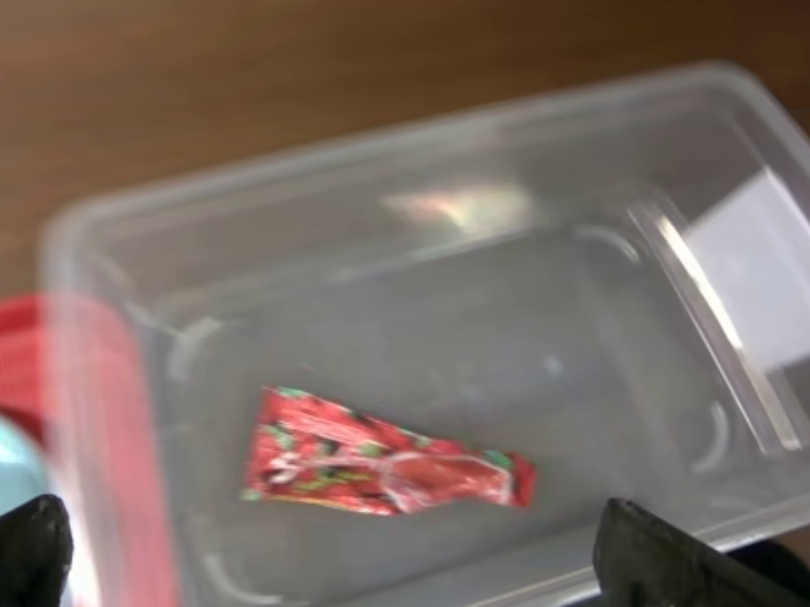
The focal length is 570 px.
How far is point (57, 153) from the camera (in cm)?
36.7
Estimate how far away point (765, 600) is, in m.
0.062
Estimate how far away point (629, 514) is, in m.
0.086
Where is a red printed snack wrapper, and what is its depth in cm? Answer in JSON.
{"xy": [340, 460], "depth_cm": 27.6}
